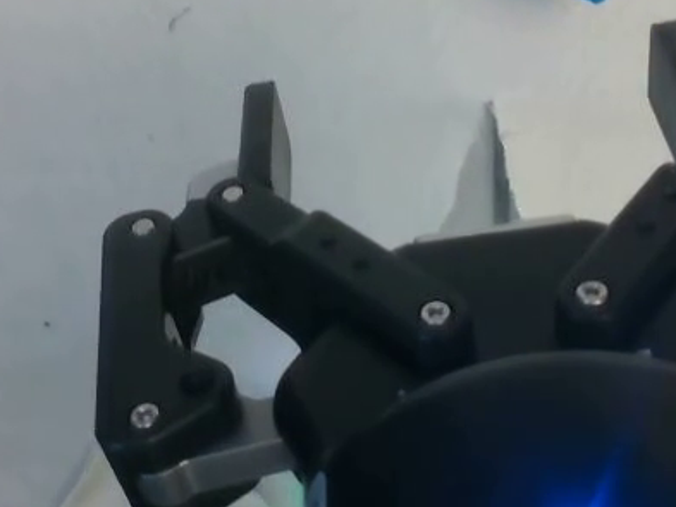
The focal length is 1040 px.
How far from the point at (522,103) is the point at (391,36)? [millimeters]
73 mm

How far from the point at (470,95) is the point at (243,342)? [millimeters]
203 mm

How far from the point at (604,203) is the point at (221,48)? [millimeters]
211 mm

